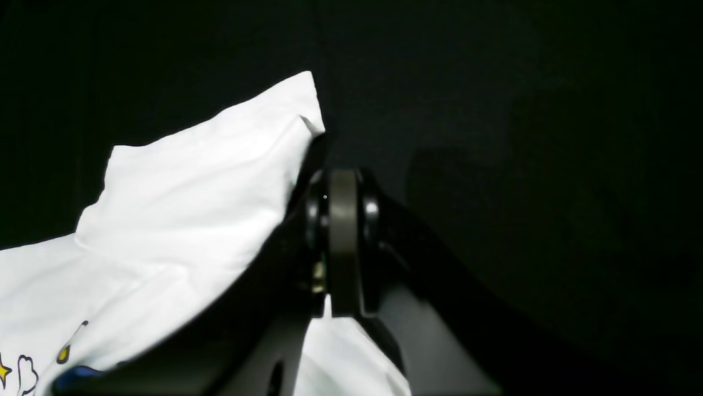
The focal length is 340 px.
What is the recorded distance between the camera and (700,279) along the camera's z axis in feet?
0.513

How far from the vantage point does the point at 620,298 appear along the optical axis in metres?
0.165

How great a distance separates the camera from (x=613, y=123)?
179 millimetres

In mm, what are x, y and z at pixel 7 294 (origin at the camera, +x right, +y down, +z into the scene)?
(-284, 80, 277)

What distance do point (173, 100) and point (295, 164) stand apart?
124 millimetres

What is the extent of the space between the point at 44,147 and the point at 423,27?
1.094ft

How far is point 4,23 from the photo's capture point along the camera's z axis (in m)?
0.351

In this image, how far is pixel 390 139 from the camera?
21.4 centimetres

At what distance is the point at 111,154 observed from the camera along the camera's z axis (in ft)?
0.898

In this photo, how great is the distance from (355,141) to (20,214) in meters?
0.301

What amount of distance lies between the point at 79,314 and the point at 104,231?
6.3cm

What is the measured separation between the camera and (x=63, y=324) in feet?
0.837

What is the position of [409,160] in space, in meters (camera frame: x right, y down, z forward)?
(0.035, -0.023, 0.208)

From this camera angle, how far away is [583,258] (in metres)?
0.173

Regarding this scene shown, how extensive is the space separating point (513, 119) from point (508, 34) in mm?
54

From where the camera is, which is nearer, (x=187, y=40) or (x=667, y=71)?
(x=667, y=71)

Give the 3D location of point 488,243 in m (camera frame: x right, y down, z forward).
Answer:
(0.075, 0.025, 0.187)

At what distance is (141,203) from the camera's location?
0.256 meters

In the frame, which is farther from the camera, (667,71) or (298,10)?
(298,10)

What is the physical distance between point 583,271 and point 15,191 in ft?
1.431
